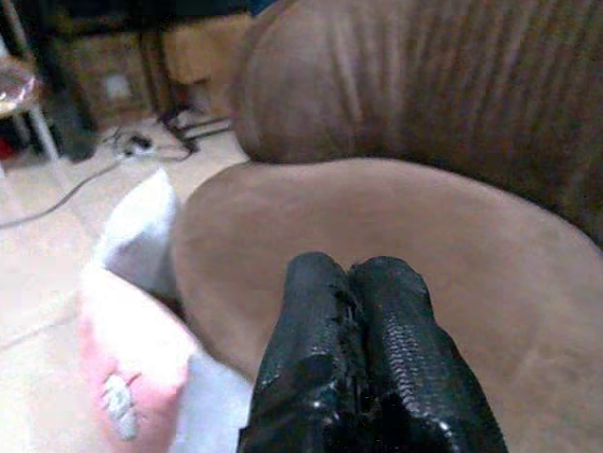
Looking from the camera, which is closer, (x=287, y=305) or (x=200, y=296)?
(x=287, y=305)

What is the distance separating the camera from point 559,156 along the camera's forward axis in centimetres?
62.4

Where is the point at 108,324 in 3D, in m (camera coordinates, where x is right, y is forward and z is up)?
(-0.242, 0.545, -0.123)

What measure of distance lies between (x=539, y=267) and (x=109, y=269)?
58.8 cm

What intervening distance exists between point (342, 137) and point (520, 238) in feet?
1.256

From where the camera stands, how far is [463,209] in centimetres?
63.6

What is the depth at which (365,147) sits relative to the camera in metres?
0.844

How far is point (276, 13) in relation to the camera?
0.776 metres

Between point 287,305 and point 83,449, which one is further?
point 83,449

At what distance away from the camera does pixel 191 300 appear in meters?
0.562

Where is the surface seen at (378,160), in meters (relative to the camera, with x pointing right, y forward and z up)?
(0.147, 0.824, 0.124)

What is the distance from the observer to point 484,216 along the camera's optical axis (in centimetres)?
62.0

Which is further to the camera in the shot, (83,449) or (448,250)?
(83,449)

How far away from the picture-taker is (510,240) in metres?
0.571

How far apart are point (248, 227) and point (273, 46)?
0.351 m

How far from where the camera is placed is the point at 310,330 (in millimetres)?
64

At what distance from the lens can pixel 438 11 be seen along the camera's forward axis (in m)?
0.735

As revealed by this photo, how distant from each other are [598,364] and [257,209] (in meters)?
0.451

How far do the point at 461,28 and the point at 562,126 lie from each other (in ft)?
0.772

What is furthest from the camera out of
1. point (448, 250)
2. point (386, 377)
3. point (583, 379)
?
point (448, 250)

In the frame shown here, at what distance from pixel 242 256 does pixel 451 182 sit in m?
0.388

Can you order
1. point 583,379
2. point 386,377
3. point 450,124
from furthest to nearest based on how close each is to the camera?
point 450,124, point 583,379, point 386,377

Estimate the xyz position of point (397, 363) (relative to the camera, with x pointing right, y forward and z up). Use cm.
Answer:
(1.4, 6.1, -2.0)
